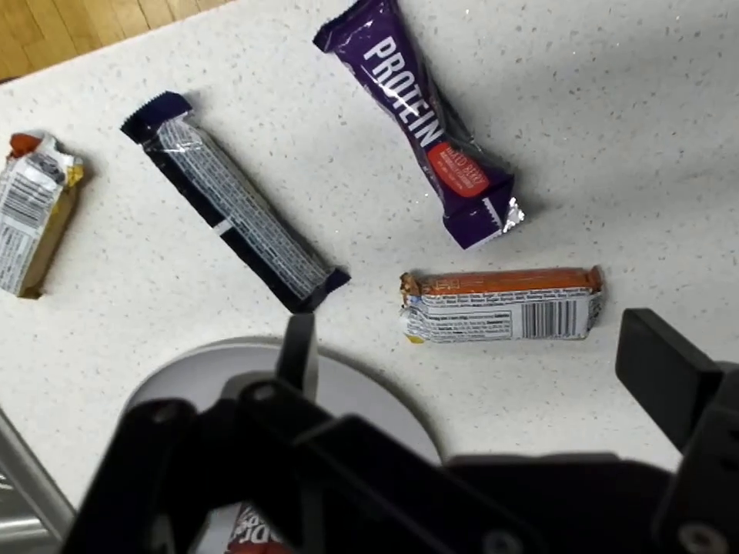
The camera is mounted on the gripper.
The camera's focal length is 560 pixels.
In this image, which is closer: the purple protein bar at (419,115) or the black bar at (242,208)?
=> the purple protein bar
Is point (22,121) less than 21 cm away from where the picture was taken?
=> no
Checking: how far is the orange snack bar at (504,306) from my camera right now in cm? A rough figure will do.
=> about 34 cm
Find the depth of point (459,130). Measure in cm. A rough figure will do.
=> about 31 cm
